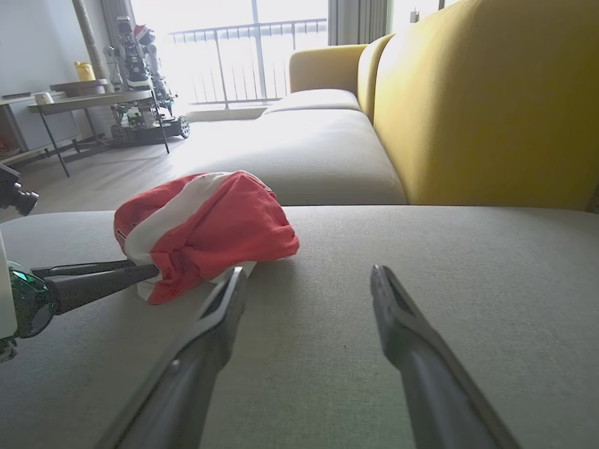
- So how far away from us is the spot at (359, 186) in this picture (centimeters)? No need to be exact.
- 66 cm.
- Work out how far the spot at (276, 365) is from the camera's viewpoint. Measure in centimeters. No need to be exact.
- 22 cm.
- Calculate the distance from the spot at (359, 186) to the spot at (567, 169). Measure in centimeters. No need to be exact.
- 36 cm.
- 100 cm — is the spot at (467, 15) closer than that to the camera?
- Yep.
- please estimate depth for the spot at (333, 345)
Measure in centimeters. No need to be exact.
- 23 cm.
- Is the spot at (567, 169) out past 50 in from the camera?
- Nope.
